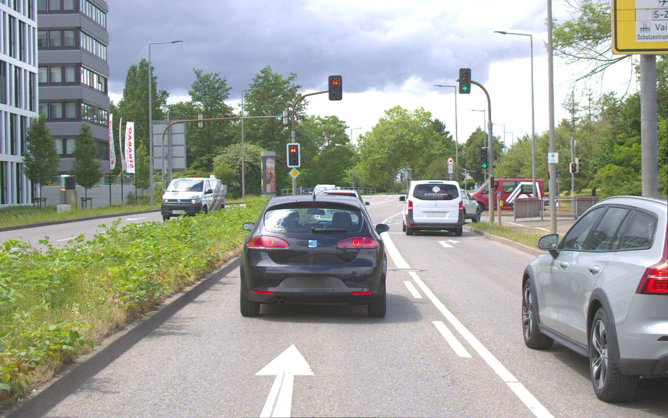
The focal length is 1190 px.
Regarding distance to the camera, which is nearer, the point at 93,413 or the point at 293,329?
the point at 93,413

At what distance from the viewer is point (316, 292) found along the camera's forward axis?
515 inches

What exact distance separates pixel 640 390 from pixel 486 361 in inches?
115

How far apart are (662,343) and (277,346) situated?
483 cm

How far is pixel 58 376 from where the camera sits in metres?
8.47

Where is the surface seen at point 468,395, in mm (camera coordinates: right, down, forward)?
(1027, 1424, 8950)

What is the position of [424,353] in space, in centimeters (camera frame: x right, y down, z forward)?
(87, 139, 1123)

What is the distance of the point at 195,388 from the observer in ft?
29.9

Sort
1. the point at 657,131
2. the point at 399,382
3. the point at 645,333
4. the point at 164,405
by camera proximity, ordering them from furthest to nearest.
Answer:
the point at 657,131 > the point at 399,382 > the point at 164,405 > the point at 645,333

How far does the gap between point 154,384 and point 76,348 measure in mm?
745

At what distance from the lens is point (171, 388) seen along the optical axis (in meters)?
9.08

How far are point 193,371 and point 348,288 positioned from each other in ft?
11.7

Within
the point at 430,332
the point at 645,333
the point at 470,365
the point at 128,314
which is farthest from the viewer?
the point at 430,332

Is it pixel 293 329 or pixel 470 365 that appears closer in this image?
pixel 470 365

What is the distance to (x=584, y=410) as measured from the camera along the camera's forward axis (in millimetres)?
8326

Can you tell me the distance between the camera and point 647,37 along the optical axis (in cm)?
2251

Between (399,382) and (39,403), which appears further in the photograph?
(399,382)

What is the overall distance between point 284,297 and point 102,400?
184 inches

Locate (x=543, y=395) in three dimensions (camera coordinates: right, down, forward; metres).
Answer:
(1.60, 1.43, 8.99)

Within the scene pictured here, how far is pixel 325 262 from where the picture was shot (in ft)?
43.4

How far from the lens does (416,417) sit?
821 centimetres

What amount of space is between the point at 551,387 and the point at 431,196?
97.3 ft

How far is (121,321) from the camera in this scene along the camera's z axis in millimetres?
11425
